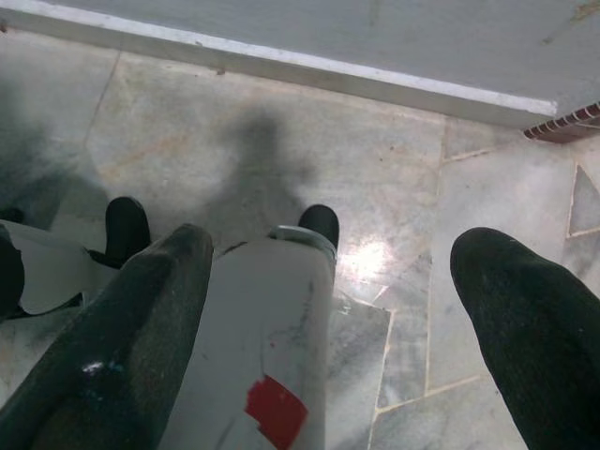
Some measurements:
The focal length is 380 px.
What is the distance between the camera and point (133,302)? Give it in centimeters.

approximately 6.4 cm

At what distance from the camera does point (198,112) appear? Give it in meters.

approximately 0.632 m

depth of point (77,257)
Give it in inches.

approximately 17.0 in

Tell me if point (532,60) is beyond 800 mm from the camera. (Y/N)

N

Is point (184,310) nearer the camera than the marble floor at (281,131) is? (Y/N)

Y

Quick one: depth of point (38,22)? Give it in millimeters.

approximately 574 mm

